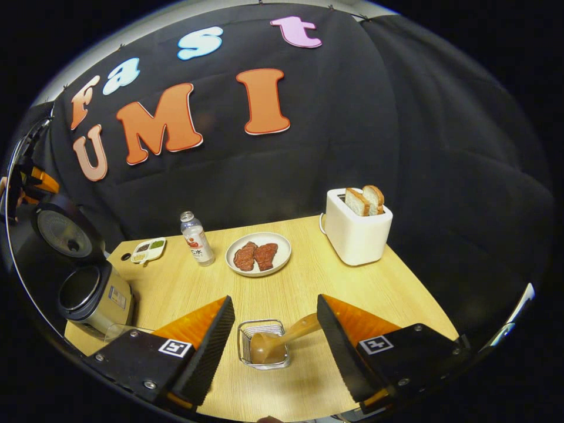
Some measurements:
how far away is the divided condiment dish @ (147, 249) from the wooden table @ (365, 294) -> around 772 millimetres
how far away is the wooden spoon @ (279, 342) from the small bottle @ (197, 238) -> around 387 millimetres
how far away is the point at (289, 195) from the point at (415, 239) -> around 603 millimetres
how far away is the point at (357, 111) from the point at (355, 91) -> around 100 millimetres
